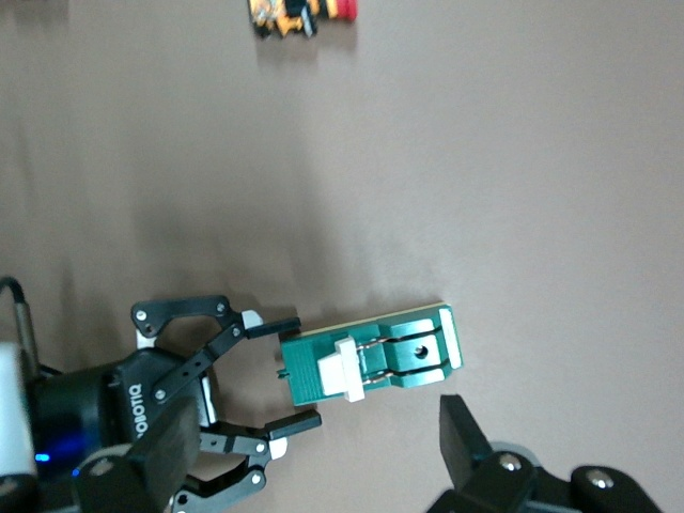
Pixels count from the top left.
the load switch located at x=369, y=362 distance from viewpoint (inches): 10.9
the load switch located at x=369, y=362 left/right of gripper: right
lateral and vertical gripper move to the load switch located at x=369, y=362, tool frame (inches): right 1.1 / down 0.9
